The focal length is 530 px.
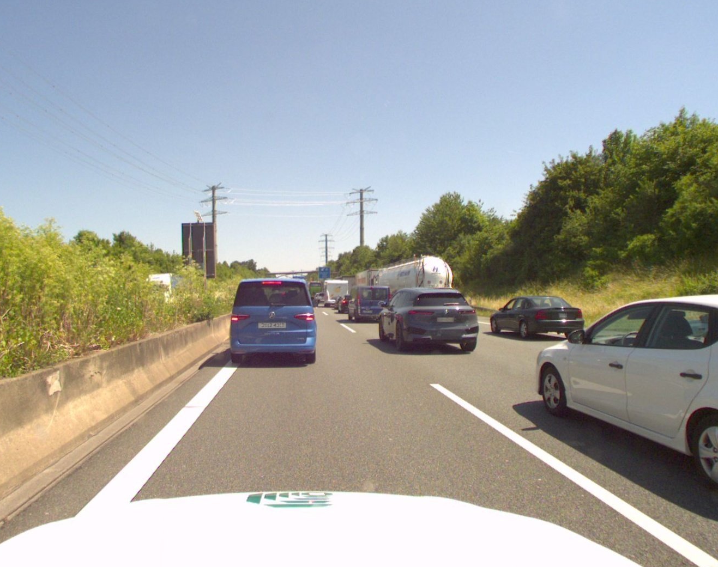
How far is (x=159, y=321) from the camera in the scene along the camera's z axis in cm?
1047

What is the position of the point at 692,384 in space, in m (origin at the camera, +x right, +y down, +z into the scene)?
(2.55, 0.78, 4.57)

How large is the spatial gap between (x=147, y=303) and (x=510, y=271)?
45.1 meters

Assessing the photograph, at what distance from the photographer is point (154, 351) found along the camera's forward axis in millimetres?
8962

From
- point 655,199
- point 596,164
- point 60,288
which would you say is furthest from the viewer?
point 596,164

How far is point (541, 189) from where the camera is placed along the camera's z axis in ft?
158

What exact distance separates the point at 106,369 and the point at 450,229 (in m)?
71.8

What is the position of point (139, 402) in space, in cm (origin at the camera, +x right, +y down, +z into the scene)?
(-324, 173, 732)

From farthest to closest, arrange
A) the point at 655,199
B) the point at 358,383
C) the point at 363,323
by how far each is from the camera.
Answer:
the point at 655,199 → the point at 363,323 → the point at 358,383

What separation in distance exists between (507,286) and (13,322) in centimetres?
4705

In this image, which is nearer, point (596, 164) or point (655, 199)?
point (655, 199)

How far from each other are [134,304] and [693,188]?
3354 centimetres

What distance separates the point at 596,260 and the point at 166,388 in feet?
113

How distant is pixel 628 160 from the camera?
147 ft

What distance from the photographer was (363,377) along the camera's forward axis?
9748mm

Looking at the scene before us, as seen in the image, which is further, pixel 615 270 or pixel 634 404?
pixel 615 270

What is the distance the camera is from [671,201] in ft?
124

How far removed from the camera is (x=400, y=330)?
14.3 meters

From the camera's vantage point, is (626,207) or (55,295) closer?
(55,295)

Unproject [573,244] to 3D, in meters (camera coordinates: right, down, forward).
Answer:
(15.17, -2.80, 41.47)

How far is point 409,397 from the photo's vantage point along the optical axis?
784 centimetres

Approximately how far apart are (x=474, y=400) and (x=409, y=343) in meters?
6.27

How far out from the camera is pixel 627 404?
5399mm
